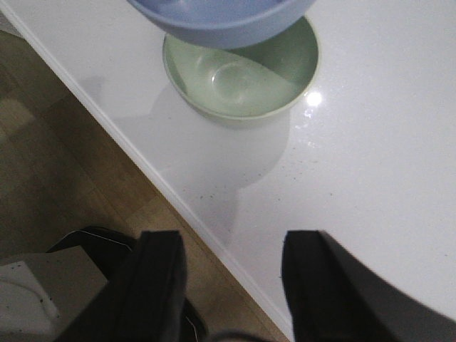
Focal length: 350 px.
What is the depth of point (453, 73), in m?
0.361
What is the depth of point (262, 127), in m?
0.338
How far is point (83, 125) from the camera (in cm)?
120.1
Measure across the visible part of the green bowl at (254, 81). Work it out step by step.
True size ≈ 12.0 cm
Edges: (172, 81), (316, 62)
Size in pixels = √((316 - 172)² + (81 - 62)²) = 145 px
